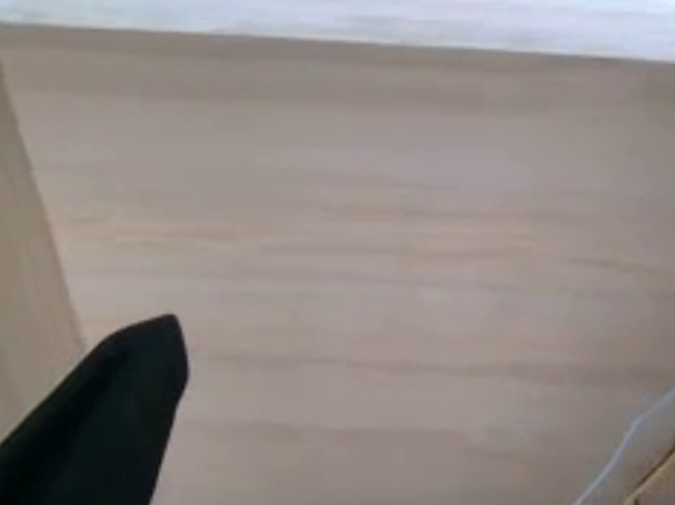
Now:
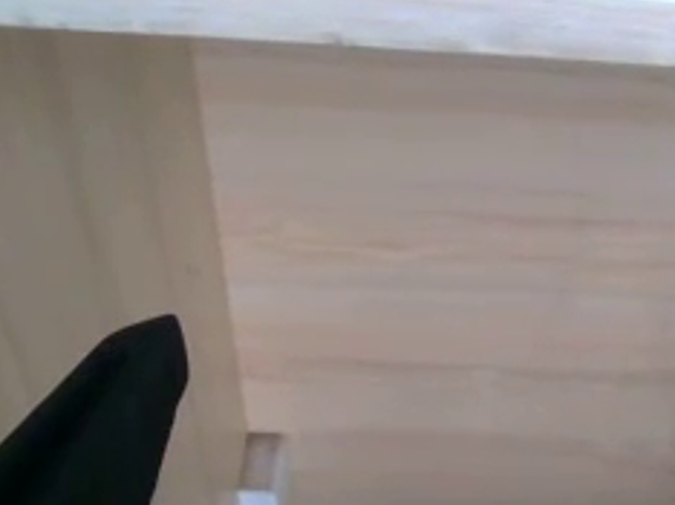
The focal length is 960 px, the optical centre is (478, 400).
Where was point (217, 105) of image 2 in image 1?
[20, 92]
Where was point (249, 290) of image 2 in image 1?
[82, 276]
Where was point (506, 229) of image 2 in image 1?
[328, 217]
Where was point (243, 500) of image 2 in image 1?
hidden
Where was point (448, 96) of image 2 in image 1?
[247, 84]
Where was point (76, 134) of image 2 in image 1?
out of view
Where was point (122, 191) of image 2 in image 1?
out of view
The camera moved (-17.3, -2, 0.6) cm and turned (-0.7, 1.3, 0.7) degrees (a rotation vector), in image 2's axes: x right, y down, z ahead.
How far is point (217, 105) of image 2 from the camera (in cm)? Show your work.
Same point in image 1: (20, 92)
Lens distortion: small
Corrected for the turn = (20, 92) rotated by (0.7, -1.3, -0.7) degrees = (-13, 81)
Disparity in x = -13 − 217 = -230 px
Pixels from centre = -13 − 478 = -491 px
Depth = (focal length × move right − pixels from centre × move ahead) / disparity = (960 × (-17.3) − (-491) × 0.6) / (-230) = (-16608 − (-294.6)) / (-230) = -16313.4 / (-230) = 70.9 cm
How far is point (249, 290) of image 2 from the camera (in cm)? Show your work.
Same point in image 1: (82, 276)
Lens distortion: small
Corrected for the turn = (82, 276) rotated by (0.7, -1.3, -0.7) degrees = (54, 268)
Disparity in x = 54 − 249 = -195 px
Pixels from centre = 54 − 478 = -424 px
Depth = (focal length × move right − pixels from centre × move ahead) / disparity = (960 × (-17.3) − (-424) × 0.6) / (-195) = (-16608 − (-254.4)) / (-195) = -16353.6 / (-195) = 83.9 cm
